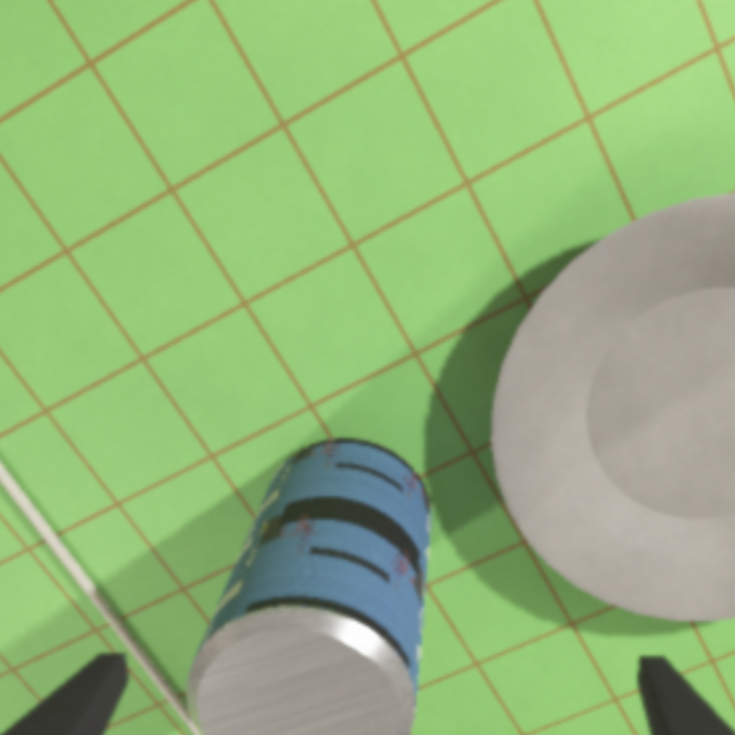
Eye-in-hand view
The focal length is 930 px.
* **farther of the plate at (725, 407) and the can at (319, 622):** The plate
* **distance camera to the surface at (470, 70):** 31 cm
* **the surface at (585, 529) distance to camera:** 35 cm
